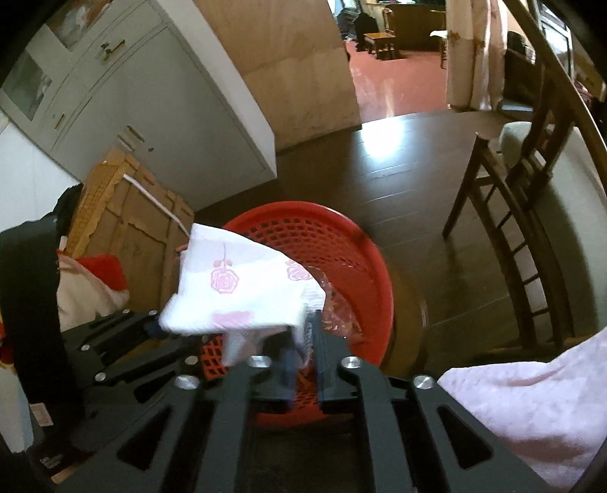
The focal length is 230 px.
Work out which of the spot at pixel x=436, y=209 and the spot at pixel x=426, y=90 is closer to the camera.
=> The nearer one is the spot at pixel x=436, y=209.
What's the distance to the spot at pixel x=141, y=270 from the camera position?
=> Estimated at 0.700 m.
The spot at pixel x=141, y=270 and the spot at pixel x=459, y=112: distance?
=> It's about 1.903 m.
I want to know how far the spot at pixel x=128, y=198 is from the camera.
=> The spot at pixel x=128, y=198 sits about 0.679 m away.
With the spot at pixel x=343, y=357 as zero, what's the depth of the spot at pixel x=227, y=89?
=> Close to 0.576 m.
Let me know the depth of the spot at pixel x=459, y=112.
=> The camera is 1.032 m from the spot at pixel x=459, y=112.
